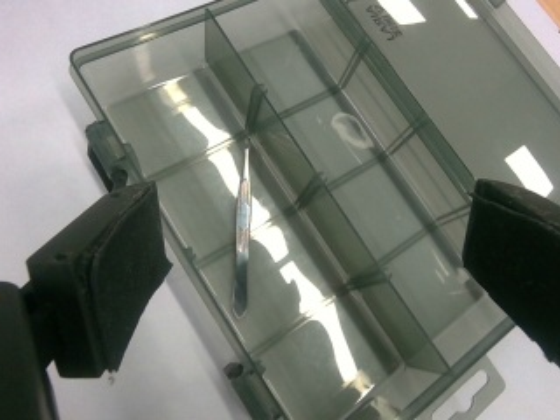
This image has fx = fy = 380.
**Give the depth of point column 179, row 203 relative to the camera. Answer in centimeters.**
Depth: 18.9 centimeters.

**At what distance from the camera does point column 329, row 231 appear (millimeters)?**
It's roughly 181 millimeters from the lens.

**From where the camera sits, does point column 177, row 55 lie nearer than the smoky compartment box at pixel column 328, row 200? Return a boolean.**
false

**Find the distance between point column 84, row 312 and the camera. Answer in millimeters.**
Point column 84, row 312 sits about 65 millimeters away.

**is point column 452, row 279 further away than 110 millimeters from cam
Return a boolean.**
true

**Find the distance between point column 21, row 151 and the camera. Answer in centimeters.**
Maybe 18.3 centimeters.

